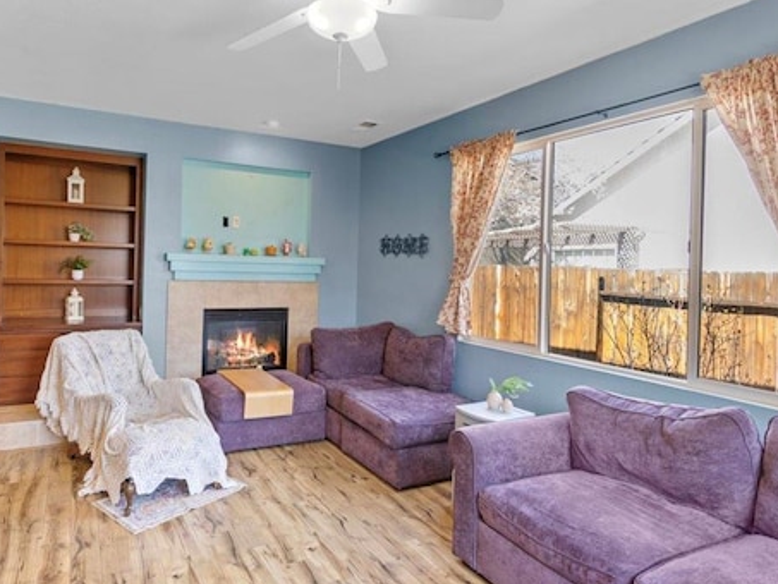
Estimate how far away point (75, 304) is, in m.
4.430
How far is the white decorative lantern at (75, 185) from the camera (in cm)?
453.5
